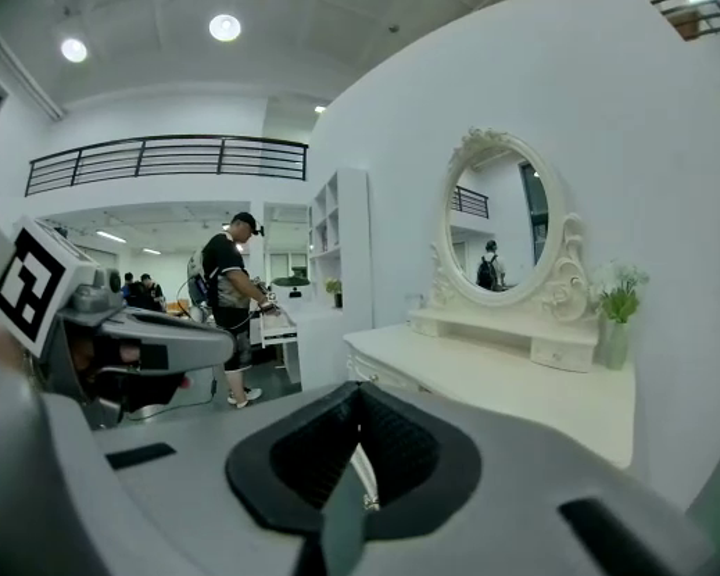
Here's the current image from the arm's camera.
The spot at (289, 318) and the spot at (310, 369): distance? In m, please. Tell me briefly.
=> It's about 0.41 meters.
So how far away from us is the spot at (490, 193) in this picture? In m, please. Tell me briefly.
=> The depth is 0.71 meters.
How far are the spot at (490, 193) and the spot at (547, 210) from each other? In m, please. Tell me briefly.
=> I get 0.25 meters.
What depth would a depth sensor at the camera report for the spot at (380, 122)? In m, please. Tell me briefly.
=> Estimated at 1.31 meters.
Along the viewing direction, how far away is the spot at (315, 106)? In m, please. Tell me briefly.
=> Around 3.63 meters.
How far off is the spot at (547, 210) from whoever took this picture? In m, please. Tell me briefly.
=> Close to 0.52 meters.
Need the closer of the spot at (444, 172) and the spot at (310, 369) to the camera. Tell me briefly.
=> The nearer one is the spot at (444, 172).
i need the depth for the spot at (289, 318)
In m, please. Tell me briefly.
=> The spot at (289, 318) sits about 1.52 meters away.
